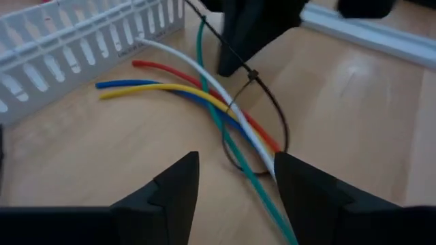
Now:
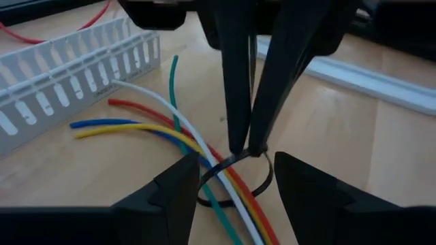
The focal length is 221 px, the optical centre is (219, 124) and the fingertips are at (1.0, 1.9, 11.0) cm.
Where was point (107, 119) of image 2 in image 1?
[133, 80]
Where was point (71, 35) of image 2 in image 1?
out of view
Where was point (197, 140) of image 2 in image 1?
[225, 101]
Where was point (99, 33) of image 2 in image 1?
out of view
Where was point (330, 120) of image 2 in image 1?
[367, 91]
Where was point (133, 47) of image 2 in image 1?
[158, 3]
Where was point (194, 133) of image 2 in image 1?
[224, 94]
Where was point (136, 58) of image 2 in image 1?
[160, 17]
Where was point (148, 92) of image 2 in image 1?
[175, 52]
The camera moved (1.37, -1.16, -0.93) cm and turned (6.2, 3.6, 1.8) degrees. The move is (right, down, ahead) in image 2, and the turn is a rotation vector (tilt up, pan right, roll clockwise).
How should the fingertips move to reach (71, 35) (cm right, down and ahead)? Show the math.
Same point in image 1: out of view, so can't triangulate
Depth: about 22.1 cm
Right of the camera: about -15.0 cm
Down from the camera: about -9.0 cm
From the fingertips = (right, down, depth) - fingertips = (-15.0, -9.0, 22.1) - (1.0, 1.9, 11.0) = (-16.0, -10.9, 11.1) cm
Would closing now pinch that exact spot? no
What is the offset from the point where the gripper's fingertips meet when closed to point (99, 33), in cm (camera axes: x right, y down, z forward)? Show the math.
Same point in image 1: out of view, so can't triangulate
Depth: about 25.3 cm
Right of the camera = (x - centre x) * depth / focal length = (99 - 219) * 25.3 / 221 = -13.7 cm
Down from the camera = (y - centre y) * depth / focal length = (33 - 124) * 25.3 / 221 = -10.4 cm
From the fingertips = (right, down, depth) - fingertips = (-13.7, -10.4, 25.3) - (1.0, 1.9, 11.0) = (-14.7, -12.3, 14.3) cm
Would closing now pinch that exact spot? no
